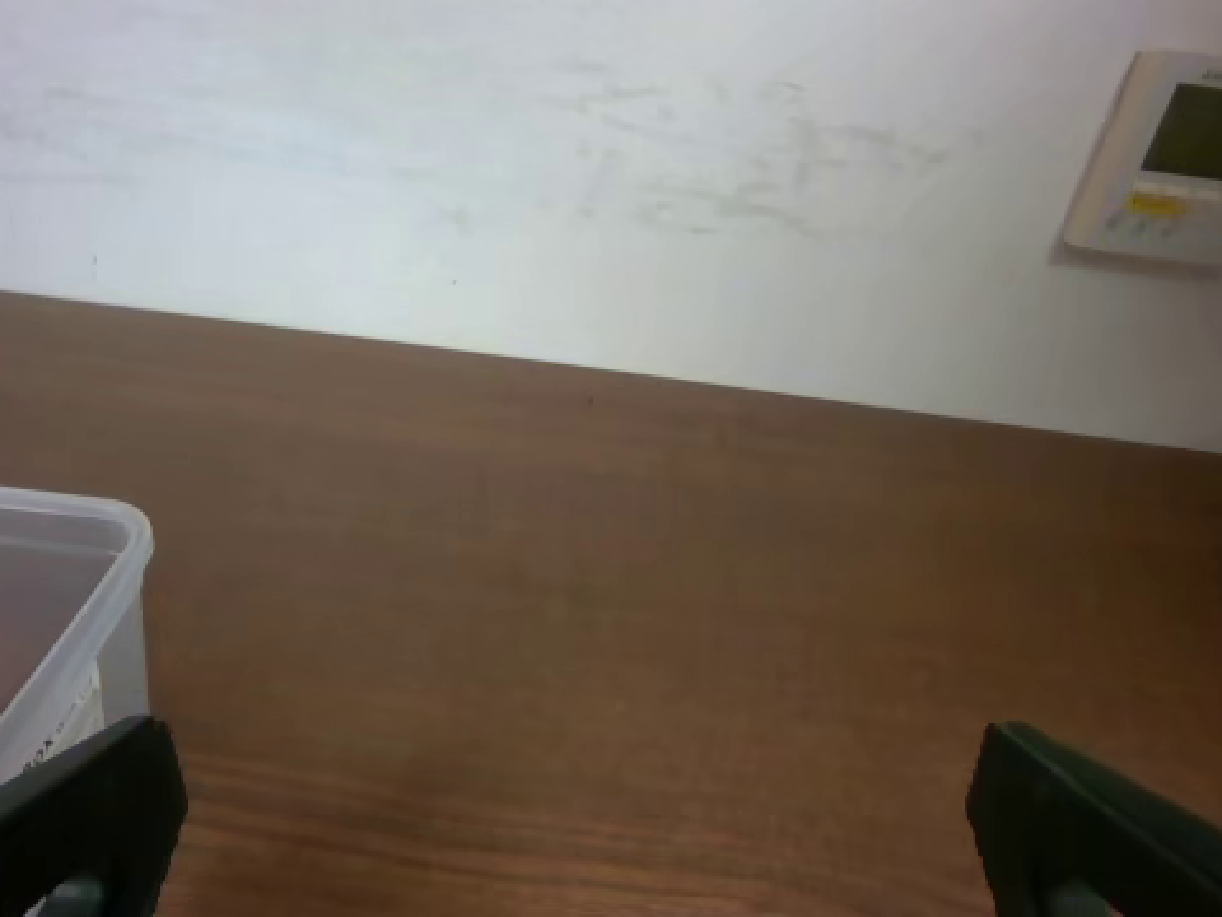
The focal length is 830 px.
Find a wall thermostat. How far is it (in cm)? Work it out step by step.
Pixel: (1205, 164)
Endpoints: (1189, 260), (1218, 58)
Span in the image = sqrt((1218 - 1189)**2 + (260 - 58)**2) = 204 px
Physical span ~ 13.1 cm
Depth = focal length * physical span / span in the image = 830 * 13.1 / 204 = 53.3 cm
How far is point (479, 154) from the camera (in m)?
0.56
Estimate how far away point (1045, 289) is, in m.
0.60
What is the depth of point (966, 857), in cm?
29.4
